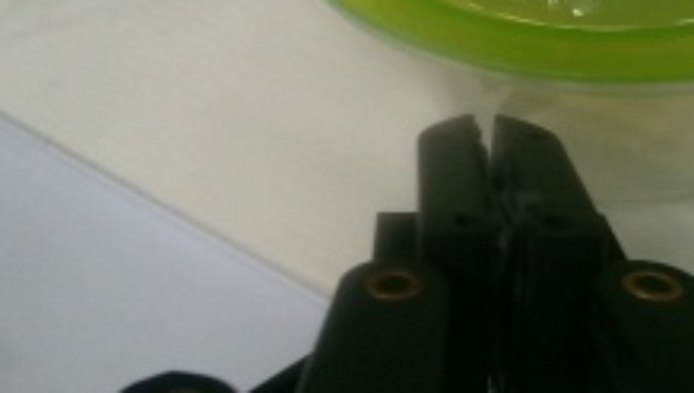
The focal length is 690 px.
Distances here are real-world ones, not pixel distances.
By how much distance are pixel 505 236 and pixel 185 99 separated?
0.116 metres

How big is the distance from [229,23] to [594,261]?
13.8 centimetres

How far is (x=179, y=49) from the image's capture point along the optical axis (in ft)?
0.616

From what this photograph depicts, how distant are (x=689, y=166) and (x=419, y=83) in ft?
0.203

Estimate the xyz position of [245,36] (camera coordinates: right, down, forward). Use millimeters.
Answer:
(-26, -42, 183)

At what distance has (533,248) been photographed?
0.244 ft

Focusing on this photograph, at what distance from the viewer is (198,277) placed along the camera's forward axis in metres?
0.169

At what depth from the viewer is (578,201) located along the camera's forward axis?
7.9 centimetres

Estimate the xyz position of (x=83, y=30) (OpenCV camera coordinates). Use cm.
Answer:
(-7.5, -4.8, 20.3)

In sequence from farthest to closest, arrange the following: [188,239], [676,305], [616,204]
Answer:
[188,239] > [616,204] > [676,305]

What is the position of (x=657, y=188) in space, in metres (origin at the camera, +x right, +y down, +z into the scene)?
(0.059, -0.001, 0.126)

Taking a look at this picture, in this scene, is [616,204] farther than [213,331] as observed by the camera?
No

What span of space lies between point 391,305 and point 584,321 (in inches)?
0.90

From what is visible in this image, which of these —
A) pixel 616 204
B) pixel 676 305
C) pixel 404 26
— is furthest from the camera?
pixel 616 204

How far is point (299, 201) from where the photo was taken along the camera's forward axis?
153 mm

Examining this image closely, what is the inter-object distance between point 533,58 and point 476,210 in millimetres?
20

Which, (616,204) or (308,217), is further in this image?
(308,217)

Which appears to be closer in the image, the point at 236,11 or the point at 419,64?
the point at 419,64

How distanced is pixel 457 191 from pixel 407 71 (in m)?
0.082

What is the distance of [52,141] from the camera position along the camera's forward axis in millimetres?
186

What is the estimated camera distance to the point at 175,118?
176 millimetres

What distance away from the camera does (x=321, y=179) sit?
154mm

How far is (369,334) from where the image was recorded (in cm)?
6.7
